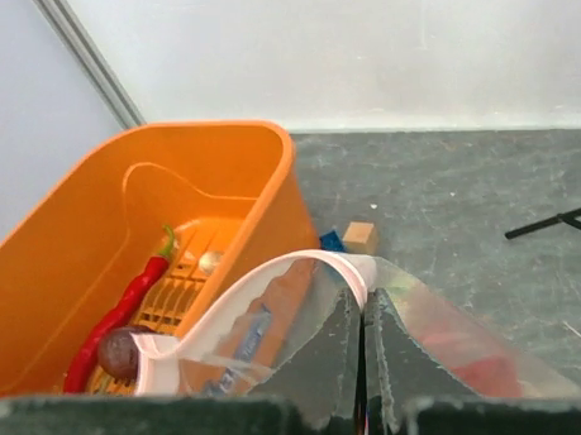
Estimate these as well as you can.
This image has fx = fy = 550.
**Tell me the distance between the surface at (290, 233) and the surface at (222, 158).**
144mm

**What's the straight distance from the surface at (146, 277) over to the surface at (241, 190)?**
151mm

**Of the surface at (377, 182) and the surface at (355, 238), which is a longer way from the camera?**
the surface at (377, 182)

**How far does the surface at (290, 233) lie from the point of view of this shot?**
548mm

